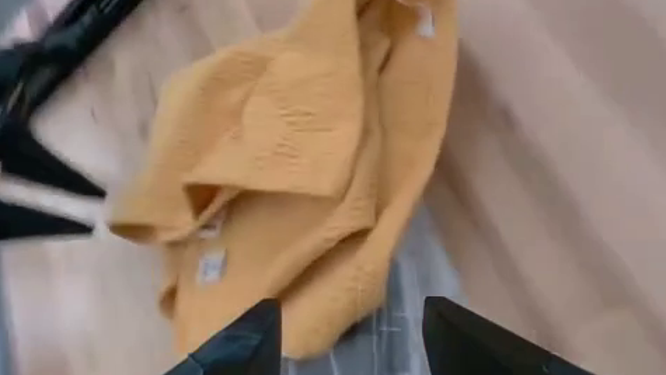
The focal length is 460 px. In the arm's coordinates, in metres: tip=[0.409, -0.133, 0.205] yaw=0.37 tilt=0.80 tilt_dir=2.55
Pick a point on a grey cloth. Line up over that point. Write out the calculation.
Grey cloth: pixel (352, 372)
Spot straight below the gripper: (497, 352)
Error right in the image ~ -0.059 m
Error up in the image ~ -0.012 m
Image right, in the arm's axes = (cos(yaw), sin(yaw)) = (cos(0.37), sin(0.37)) = (0.932, 0.362)
Image up, in the arm's axes = (-sin(yaw), cos(yaw)) = (-0.362, 0.932)
Move = error right * image right + error up * image up = -0.059 * (0.932, 0.362) + (-0.012) * (-0.362, 0.932) = (-0.051, -0.033) m
New position = tip + move = (0.409, -0.133) + (-0.051, -0.033) = (0.358, -0.166) m
Distance to move = sqrt((-0.051)**2 + (-0.033)**2) = 0.061 m
Already lined up (within 0.02 m)? 0.061 >= 0.02, so no
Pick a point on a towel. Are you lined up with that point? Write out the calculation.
Towel: pixel (311, 176)
Spot straight below the gripper: (497, 352)
Error right in the image ~ -0.068 m
Error up in the image ~ 0.091 m
Image right, in the arm's axes = (cos(yaw), sin(yaw)) = (cos(0.37), sin(0.37)) = (0.932, 0.362)
Image up, in the arm's axes = (-sin(yaw), cos(yaw)) = (-0.362, 0.932)
Move = error right * image right + error up * image up = -0.068 * (0.932, 0.362) + 0.091 * (-0.362, 0.932) = (-0.096, 0.060) m
New position = tip + move = (0.409, -0.133) + (-0.096, 0.060) = (0.313, -0.073) m
Distance to move = sqrt((-0.096)**2 + 0.060**2) = 0.113 m
Lined up (within 0.02 m)? 0.113 >= 0.02, so no
